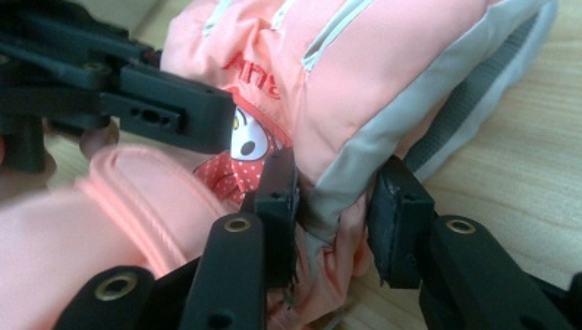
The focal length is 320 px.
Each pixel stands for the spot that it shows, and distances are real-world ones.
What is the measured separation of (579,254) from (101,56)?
187 mm

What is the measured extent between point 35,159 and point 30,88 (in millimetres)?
40

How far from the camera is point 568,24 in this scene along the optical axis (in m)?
0.139

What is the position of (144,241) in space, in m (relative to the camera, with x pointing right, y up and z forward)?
(-0.041, -0.021, 0.090)

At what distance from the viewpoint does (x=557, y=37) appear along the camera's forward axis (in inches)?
5.42

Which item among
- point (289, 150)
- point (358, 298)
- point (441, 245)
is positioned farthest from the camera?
point (358, 298)

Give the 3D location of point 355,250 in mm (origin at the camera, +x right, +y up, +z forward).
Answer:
(20, -26, 98)

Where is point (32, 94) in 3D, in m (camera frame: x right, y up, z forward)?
(-0.068, 0.019, 0.084)

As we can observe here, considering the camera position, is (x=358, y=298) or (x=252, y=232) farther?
(x=358, y=298)

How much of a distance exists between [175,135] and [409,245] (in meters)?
0.070

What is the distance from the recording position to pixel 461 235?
0.065m

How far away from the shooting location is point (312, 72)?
0.274 ft

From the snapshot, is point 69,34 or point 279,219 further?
point 69,34

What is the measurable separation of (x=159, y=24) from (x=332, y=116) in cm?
24.4

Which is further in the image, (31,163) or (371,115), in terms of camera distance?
(31,163)

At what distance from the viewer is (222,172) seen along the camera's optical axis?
0.340ft

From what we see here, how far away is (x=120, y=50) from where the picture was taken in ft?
0.408

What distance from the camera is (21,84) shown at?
8.5 centimetres

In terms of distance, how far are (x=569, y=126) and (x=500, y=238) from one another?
53mm

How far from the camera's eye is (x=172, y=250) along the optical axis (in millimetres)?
89

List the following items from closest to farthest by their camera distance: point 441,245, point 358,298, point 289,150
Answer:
point 441,245
point 289,150
point 358,298

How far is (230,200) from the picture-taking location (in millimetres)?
104

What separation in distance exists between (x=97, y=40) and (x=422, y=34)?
0.387 ft
